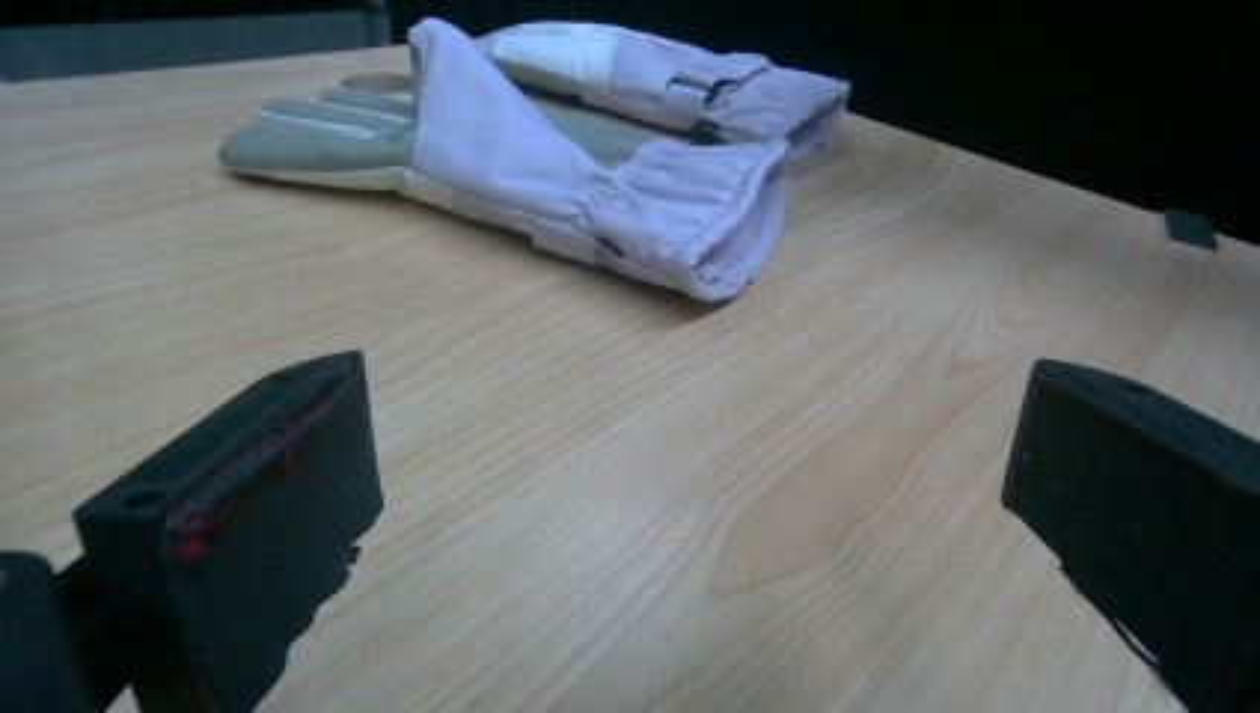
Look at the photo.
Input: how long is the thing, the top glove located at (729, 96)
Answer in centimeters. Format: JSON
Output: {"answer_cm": 23.5}
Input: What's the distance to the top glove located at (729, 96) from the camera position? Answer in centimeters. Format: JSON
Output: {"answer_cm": 35.6}
